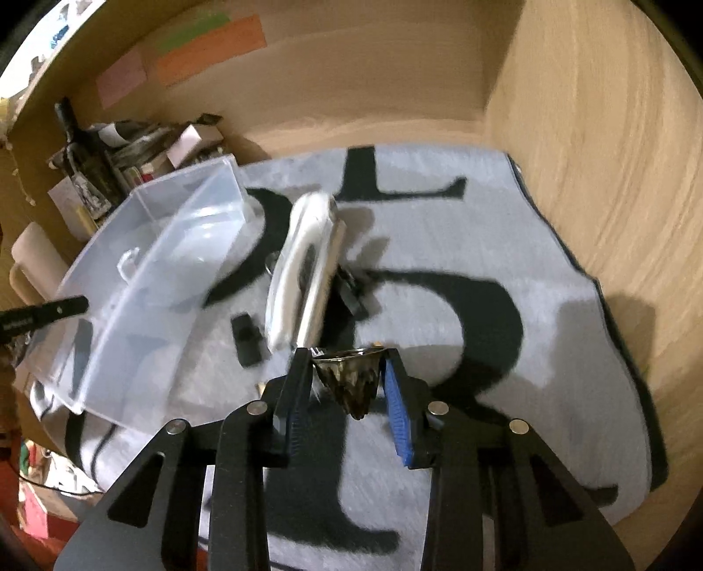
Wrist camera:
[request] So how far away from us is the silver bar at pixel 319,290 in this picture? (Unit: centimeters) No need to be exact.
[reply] 18 cm.
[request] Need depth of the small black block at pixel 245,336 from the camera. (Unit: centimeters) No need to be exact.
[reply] 18 cm.
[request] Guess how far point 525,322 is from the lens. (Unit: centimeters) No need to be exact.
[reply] 15 cm.
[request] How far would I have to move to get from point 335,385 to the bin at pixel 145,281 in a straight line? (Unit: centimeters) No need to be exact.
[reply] 14 cm.
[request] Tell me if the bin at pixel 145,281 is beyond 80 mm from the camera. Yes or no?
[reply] Yes.
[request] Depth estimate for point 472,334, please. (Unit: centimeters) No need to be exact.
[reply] 16 cm.
